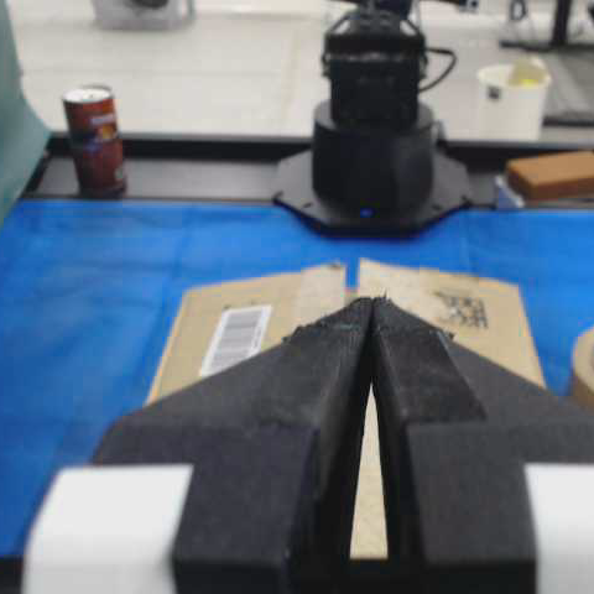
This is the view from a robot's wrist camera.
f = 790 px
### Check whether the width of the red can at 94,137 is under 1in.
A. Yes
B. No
B. No

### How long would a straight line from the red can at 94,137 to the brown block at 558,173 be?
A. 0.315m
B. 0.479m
B. 0.479m

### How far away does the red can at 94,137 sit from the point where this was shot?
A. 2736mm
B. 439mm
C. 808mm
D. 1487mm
C. 808mm

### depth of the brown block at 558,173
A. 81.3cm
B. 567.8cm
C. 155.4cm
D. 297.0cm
A. 81.3cm

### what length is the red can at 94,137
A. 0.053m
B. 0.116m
B. 0.116m

